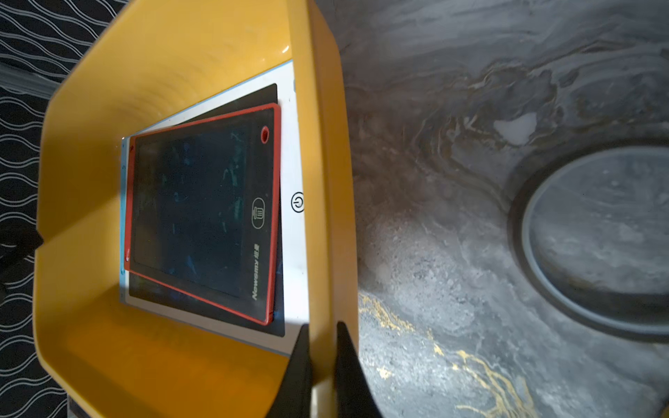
(1) How far off is the spot at pixel x=150, y=130 from whoever took this picture (centimetres)?
Solution: As far as I can tell, the spot at pixel x=150, y=130 is 26.1cm from the camera.
(2) Is the spot at pixel x=169, y=31 more in the foreground than the spot at pixel x=162, y=70? Return a boolean.
Solution: True
(3) Compute the depth of the spot at pixel x=361, y=36 in camera coordinates. [centimetres]
Solution: The camera's distance to the spot at pixel x=361, y=36 comes out to 19.8cm.
(4) Depth reading at the spot at pixel x=482, y=75 (centimetres)?
Solution: The spot at pixel x=482, y=75 appears at a camera distance of 15.8cm.
(5) How do the spot at pixel x=89, y=284 and the spot at pixel x=557, y=106 compare, which is closer to the camera?
Solution: Looking at the spot at pixel x=89, y=284 and the spot at pixel x=557, y=106, what sits nearer the lens is the spot at pixel x=557, y=106.
